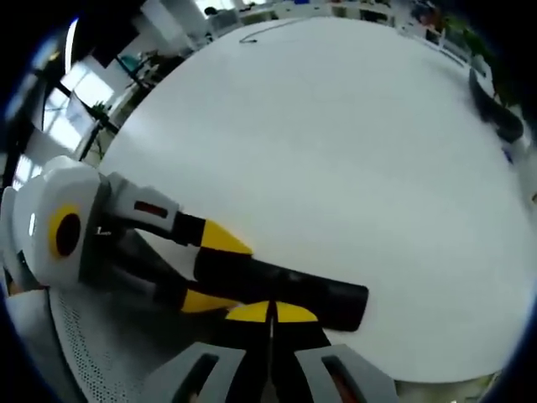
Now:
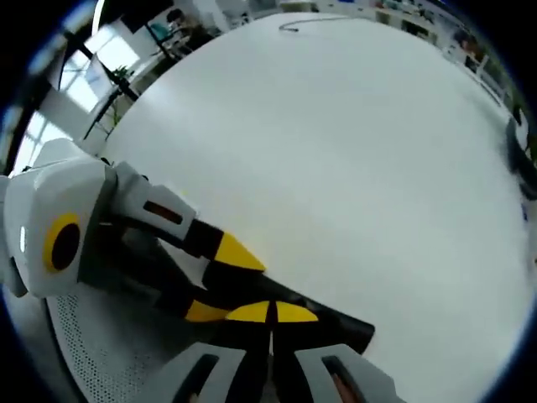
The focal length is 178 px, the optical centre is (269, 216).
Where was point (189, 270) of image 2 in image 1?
[180, 267]
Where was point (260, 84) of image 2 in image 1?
[226, 94]
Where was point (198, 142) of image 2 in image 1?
[177, 154]
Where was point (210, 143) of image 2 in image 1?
[187, 153]
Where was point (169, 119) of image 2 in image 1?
[149, 140]
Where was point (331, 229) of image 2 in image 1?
[302, 203]
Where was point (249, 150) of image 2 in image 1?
[222, 151]
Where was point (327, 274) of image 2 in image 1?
[307, 244]
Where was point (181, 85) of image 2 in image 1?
[157, 108]
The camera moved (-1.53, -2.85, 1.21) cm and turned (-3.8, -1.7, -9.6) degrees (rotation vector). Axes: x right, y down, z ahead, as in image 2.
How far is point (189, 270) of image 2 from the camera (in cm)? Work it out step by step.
Same point in image 1: (180, 267)
Lens distortion: too large to triangulate
Estimated depth ≈ 16.1 cm
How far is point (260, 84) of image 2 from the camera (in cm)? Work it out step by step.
Same point in image 1: (226, 94)
Lens distortion: too large to triangulate
Estimated depth ≈ 23.4 cm
